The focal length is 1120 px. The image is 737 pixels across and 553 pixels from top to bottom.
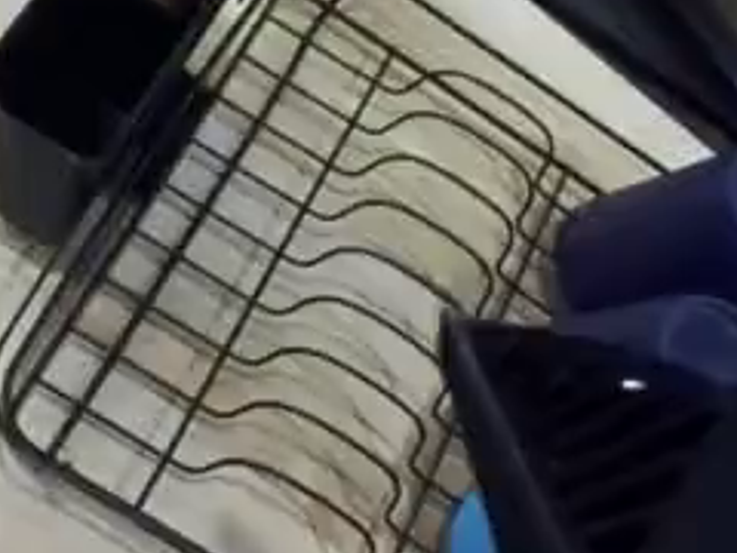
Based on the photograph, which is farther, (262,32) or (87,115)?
(262,32)

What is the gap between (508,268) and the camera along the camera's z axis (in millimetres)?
587

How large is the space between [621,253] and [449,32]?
0.158m

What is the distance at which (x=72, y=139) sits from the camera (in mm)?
496

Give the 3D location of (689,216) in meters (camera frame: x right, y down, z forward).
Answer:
(0.133, -0.026, 0.507)

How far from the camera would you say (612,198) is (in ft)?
1.843

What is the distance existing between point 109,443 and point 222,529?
62 millimetres

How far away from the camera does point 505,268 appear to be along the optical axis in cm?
58.6

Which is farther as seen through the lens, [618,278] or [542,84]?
[542,84]

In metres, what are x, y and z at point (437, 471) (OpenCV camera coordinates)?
(0.030, 0.090, 0.537)

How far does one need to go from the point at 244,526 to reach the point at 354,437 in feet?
0.224

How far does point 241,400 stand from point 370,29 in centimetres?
21.4

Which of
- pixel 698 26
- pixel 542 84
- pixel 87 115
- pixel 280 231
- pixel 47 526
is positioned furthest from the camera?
pixel 698 26

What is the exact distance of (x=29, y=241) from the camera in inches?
18.95

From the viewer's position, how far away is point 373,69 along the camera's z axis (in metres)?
0.588

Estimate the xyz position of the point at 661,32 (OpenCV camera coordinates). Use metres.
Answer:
(0.464, -0.397, 1.918)

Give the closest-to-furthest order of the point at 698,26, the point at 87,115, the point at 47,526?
the point at 47,526 → the point at 87,115 → the point at 698,26

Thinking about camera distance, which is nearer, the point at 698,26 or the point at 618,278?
the point at 618,278

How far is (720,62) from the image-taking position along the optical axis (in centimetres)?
185.7

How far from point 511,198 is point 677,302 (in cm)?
15.4

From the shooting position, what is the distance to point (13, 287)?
473 mm

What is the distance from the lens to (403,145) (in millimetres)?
582

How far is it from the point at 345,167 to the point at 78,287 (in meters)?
0.152
